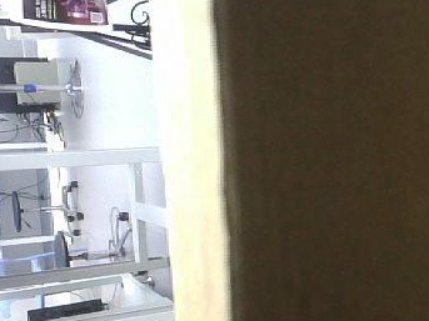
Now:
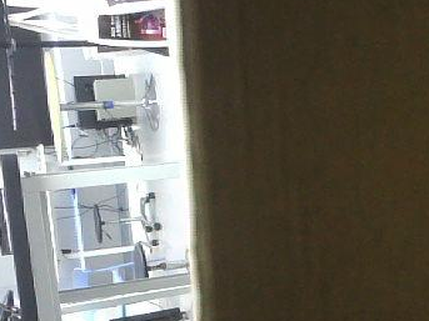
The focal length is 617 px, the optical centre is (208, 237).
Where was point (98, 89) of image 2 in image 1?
[19, 71]
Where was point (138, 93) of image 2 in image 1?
[61, 77]
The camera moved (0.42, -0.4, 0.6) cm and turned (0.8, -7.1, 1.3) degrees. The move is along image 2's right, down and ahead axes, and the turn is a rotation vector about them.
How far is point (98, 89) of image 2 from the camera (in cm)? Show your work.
Match in image 1: (19, 71)
Lens distortion: small
With the camera's turn undone = (19, 71) rotated by (-0.8, 7.1, -1.3) degrees = (97, 88)
Disparity in x = 97 - 98 = -1 px, too small to triangulate
Depth by eye ≈ 484.9 cm
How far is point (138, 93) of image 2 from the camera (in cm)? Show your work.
Match in image 1: (61, 77)
Lens distortion: small
With the camera's turn undone = (61, 77) rotated by (-0.8, 7.1, -1.3) degrees = (137, 92)
Disparity in x = 137 - 138 = -1 px, too small to triangulate
Depth by eye ≈ 491.6 cm
